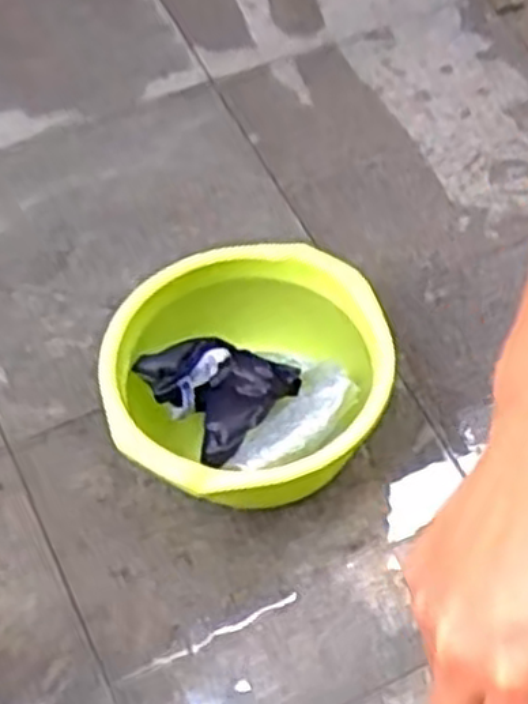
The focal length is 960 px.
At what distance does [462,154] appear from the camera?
173.4 centimetres

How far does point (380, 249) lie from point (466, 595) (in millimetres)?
1373

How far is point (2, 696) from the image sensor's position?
125.8 cm

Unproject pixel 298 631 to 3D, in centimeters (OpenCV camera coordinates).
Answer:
(4.4, 37.3, 125.3)

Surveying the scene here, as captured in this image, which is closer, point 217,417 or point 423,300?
point 217,417

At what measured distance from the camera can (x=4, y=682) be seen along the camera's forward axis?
1271 mm

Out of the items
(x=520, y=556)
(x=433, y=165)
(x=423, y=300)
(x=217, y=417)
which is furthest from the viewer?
(x=433, y=165)

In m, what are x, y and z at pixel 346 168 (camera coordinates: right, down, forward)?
(0.144, -0.301, 1.703)

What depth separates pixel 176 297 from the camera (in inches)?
54.89

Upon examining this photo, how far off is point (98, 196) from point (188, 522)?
2.175ft

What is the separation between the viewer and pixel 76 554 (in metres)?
1.38

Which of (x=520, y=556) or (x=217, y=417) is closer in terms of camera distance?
(x=520, y=556)

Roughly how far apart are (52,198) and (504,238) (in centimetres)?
76.0

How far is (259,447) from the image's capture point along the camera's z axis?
4.276 feet

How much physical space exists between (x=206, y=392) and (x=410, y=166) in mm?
618

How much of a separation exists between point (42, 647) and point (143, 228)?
0.71 meters

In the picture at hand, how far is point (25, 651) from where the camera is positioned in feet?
4.24

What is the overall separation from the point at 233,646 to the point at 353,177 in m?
0.84

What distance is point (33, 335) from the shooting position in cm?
157.7

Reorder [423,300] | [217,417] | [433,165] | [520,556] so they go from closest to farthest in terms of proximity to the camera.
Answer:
1. [520,556]
2. [217,417]
3. [423,300]
4. [433,165]

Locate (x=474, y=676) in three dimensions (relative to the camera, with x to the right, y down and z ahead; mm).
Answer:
(65, 100, 283)

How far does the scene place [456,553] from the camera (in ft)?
0.99
